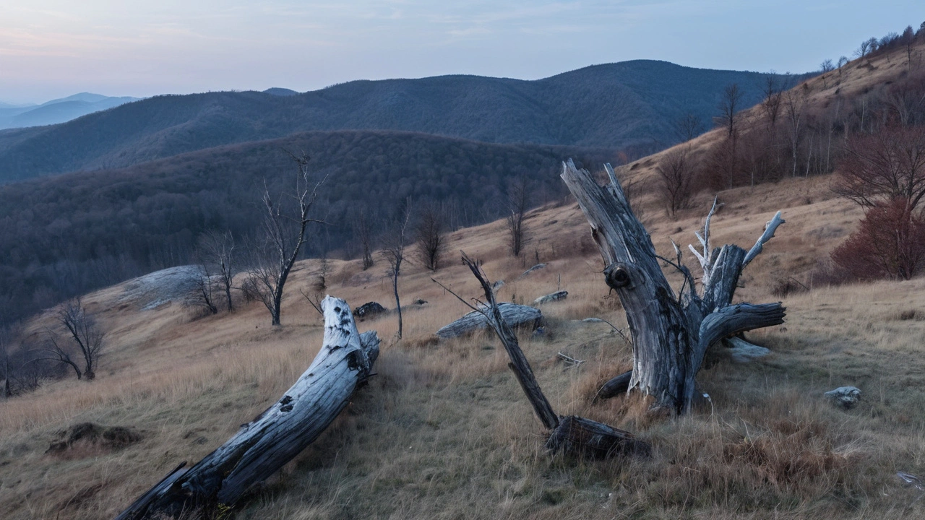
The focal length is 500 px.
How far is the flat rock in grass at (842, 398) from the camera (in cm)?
541.4
